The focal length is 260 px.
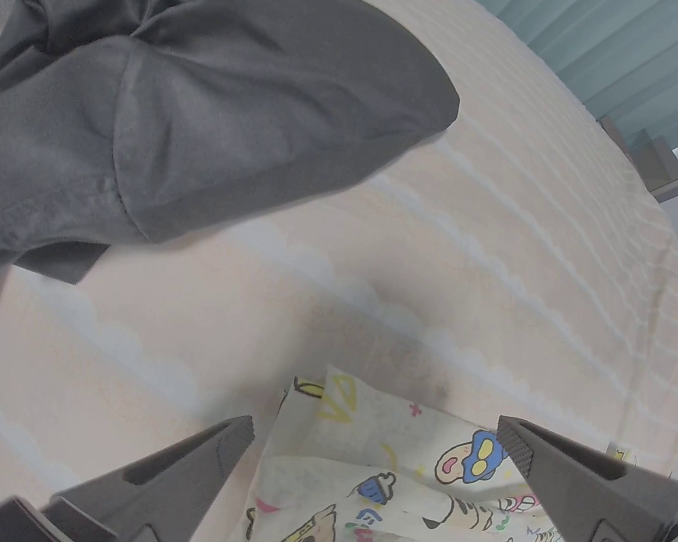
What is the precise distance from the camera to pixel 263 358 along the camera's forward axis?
113mm

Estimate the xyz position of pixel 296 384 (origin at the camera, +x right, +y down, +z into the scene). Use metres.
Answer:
(-0.017, 0.044, 0.096)

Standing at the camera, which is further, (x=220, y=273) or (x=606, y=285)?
(x=606, y=285)

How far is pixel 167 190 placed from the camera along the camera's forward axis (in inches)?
3.34

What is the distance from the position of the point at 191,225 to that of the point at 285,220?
0.155 feet

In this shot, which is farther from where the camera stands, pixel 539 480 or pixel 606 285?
pixel 606 285

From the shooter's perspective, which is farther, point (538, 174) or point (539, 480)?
point (538, 174)

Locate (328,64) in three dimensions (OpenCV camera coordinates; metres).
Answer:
(-0.010, -0.123, 0.134)

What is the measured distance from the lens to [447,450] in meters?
0.113

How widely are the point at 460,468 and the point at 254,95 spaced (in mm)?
223

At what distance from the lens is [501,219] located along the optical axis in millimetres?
193

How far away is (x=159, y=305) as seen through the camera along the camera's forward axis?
107 millimetres

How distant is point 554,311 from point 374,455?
0.207 m

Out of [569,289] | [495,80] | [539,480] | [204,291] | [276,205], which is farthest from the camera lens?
[495,80]

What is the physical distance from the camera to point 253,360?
112mm

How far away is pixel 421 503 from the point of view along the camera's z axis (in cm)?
8.7

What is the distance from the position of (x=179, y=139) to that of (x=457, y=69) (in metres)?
0.339

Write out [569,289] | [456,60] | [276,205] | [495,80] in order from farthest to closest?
[495,80], [456,60], [569,289], [276,205]

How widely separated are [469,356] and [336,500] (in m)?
0.113

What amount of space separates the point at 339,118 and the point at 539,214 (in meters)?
0.226

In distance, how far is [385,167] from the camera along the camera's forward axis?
0.168 m

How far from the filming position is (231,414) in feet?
0.335

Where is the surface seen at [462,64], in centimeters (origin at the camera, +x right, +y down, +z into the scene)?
(15.6, -28.5, 27.6)
